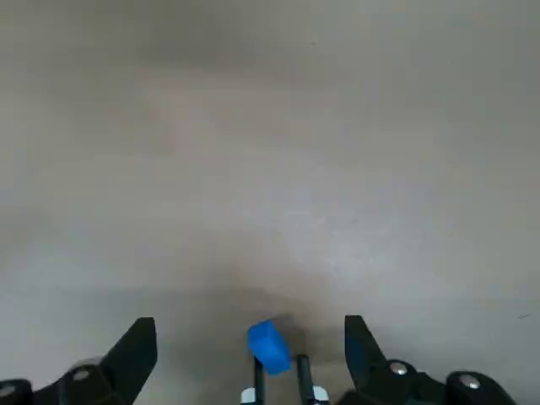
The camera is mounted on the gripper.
(1) how far left or right do the fingers have to go to be in line with the small blue cube
Reply in plain English.
Solution: Should be 0.5 cm to the right.
(2) tcp to the small blue cube along the approach axis, how far
Reply in plain English.
Solution: It's 9.2 cm.
